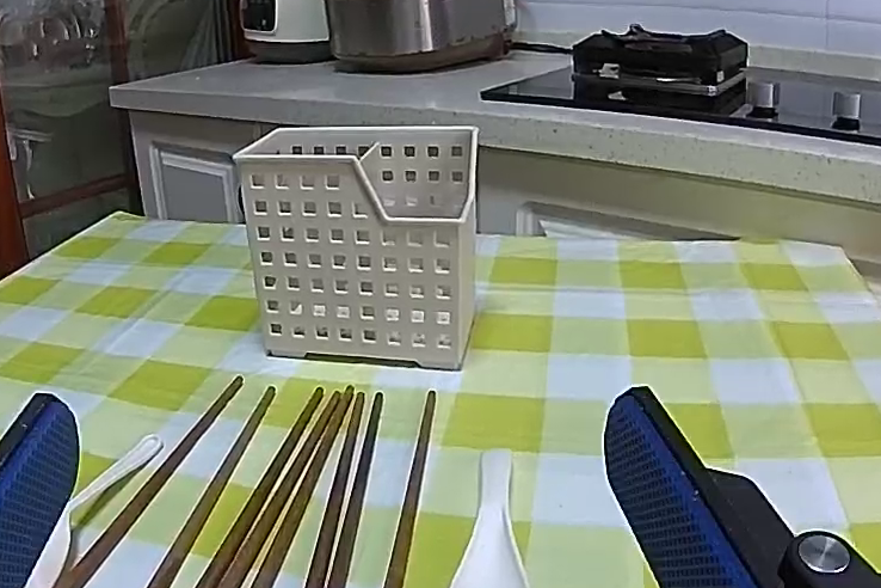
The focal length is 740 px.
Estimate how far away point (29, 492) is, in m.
0.10
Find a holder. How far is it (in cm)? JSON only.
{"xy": [363, 242], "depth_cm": 46.8}
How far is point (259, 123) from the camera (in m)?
1.10
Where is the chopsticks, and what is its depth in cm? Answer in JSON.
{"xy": [270, 567], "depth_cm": 31.8}
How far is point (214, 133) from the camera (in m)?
1.20
